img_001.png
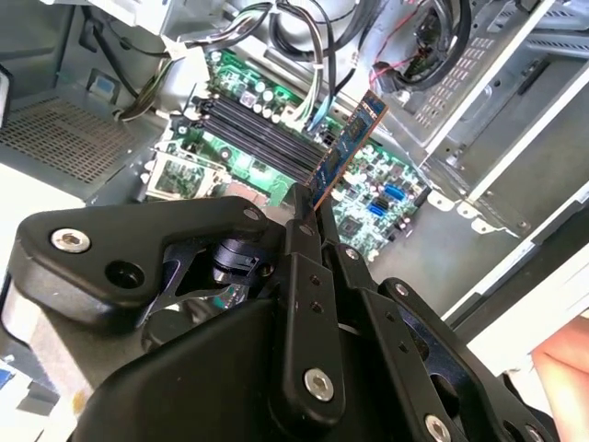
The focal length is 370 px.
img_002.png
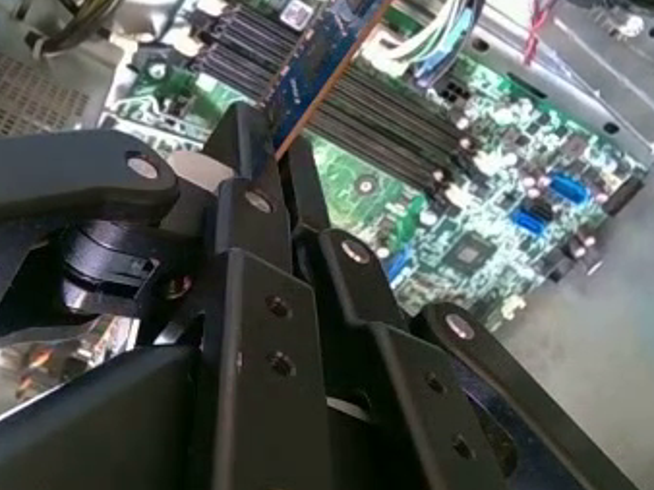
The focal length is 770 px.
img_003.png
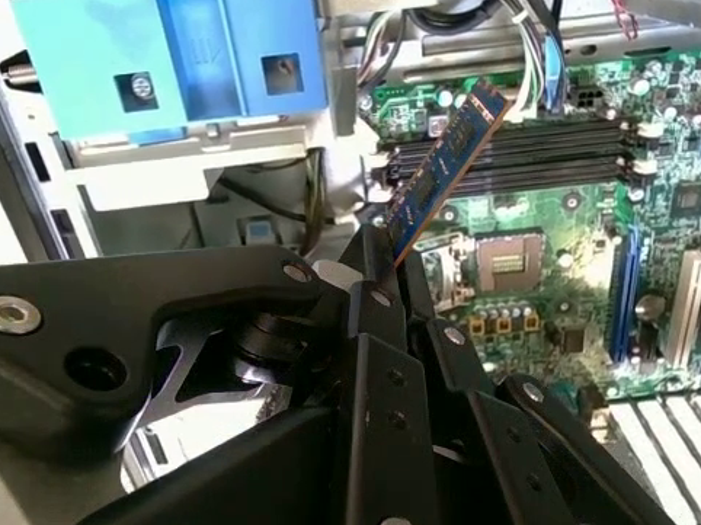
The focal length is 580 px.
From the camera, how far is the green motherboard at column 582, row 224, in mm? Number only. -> 355
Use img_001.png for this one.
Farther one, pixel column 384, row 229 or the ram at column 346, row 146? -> pixel column 384, row 229
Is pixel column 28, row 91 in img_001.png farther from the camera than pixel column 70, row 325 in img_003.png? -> yes
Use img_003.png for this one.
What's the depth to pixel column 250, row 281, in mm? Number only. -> 100
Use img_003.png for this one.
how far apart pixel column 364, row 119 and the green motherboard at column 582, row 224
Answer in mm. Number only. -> 150
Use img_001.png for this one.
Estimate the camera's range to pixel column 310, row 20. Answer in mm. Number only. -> 251
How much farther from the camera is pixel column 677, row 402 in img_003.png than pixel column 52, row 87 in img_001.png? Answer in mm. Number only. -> 105
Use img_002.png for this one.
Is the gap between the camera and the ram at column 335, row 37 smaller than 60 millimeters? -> no
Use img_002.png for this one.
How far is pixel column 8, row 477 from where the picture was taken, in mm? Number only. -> 61
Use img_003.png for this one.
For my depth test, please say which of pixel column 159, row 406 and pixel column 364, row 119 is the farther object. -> pixel column 364, row 119
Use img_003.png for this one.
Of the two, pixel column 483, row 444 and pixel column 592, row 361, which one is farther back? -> pixel column 592, row 361
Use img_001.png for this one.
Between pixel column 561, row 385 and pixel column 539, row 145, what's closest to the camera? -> pixel column 539, row 145
